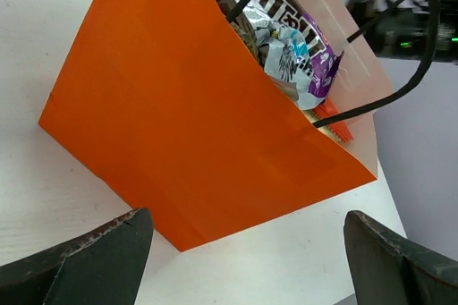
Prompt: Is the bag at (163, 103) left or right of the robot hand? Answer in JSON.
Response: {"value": "left"}

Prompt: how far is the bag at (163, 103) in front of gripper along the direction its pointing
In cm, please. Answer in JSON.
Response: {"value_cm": 11.9}

